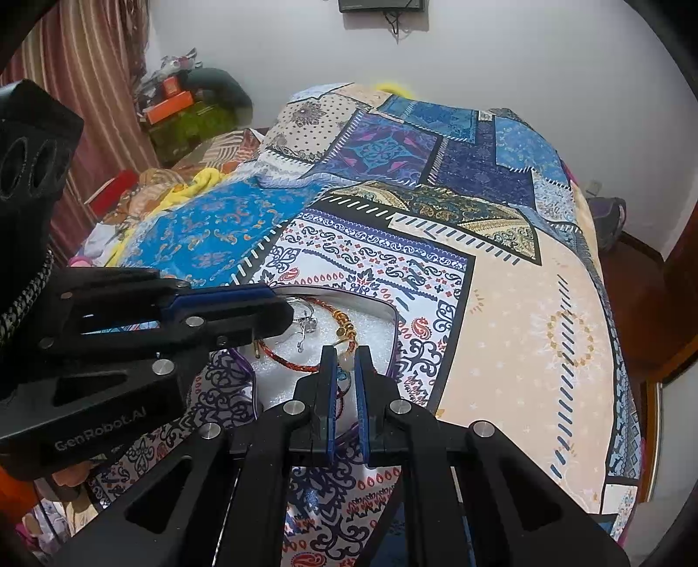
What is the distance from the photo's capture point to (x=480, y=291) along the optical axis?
7.88 inches

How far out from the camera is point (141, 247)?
286mm

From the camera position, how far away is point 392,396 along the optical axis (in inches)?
3.42

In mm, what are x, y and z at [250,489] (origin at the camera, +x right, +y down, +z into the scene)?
(-21, 47, 47)

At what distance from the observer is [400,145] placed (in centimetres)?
46.9

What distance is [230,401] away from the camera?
0.15 meters

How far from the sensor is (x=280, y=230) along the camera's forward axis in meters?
0.25

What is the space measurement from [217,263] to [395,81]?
135.3 centimetres

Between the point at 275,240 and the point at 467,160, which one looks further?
the point at 467,160

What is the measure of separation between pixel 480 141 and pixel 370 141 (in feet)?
0.88

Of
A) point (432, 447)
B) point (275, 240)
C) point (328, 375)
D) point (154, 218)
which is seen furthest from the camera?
point (154, 218)

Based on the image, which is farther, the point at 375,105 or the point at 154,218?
the point at 375,105

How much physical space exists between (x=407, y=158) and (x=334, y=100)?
27.8 centimetres

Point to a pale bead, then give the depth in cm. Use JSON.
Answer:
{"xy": [345, 361], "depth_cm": 14.4}

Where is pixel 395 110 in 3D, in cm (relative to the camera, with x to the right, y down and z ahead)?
(14.4, -46.5, 58.3)

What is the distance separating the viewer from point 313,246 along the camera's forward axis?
23.1 cm

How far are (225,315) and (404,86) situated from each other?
56.89 inches

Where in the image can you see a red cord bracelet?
(301, 362)

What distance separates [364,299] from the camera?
0.534 ft

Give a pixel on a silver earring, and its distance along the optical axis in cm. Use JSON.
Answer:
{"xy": [306, 325], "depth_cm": 16.1}
